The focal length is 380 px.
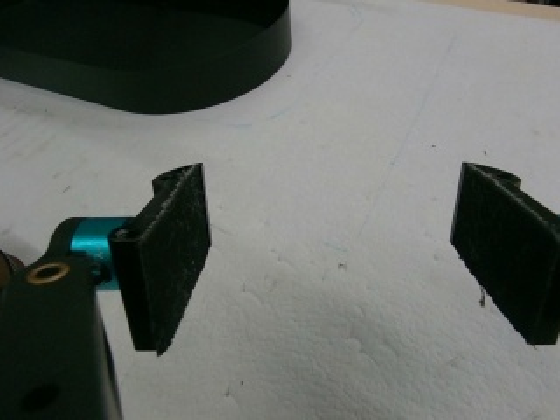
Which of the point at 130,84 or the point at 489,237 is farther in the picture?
the point at 130,84

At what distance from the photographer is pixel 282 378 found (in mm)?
130

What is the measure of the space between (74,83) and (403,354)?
244 millimetres

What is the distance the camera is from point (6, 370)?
5.1 cm

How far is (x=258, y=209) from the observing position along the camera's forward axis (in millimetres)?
180

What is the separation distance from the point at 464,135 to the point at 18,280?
7.90 inches

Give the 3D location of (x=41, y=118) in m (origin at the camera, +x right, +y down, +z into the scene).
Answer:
(-0.151, -0.058, 0.249)

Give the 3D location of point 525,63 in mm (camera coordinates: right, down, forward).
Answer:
(159, -95, 236)

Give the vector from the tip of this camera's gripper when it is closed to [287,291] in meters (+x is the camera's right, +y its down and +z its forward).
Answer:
(-0.012, 0.026, 0.039)

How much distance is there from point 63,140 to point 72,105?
0.037 meters

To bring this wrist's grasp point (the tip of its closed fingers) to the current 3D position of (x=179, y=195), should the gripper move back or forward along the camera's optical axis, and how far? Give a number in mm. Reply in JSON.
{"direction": "back", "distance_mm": 20}

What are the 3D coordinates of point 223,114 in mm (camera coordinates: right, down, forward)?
(-34, -58, 232)

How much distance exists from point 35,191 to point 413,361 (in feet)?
0.652

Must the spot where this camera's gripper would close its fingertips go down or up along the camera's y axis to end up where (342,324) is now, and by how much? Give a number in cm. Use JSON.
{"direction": "down", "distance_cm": 3.6}

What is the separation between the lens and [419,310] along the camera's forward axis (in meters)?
0.139

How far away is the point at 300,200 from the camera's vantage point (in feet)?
0.592

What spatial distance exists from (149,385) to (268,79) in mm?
192

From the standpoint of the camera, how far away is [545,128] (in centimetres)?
19.5

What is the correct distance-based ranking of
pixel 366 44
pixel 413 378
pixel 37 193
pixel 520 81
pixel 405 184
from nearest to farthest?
pixel 413 378
pixel 405 184
pixel 37 193
pixel 520 81
pixel 366 44

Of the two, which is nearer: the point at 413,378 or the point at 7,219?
the point at 413,378

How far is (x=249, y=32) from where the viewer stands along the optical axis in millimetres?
296

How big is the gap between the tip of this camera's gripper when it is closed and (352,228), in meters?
0.058

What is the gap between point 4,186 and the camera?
209 millimetres

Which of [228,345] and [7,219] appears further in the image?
[7,219]

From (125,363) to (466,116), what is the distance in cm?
20.5

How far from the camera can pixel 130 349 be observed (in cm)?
14.3

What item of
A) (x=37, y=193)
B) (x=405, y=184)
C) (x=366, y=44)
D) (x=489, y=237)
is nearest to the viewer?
(x=489, y=237)
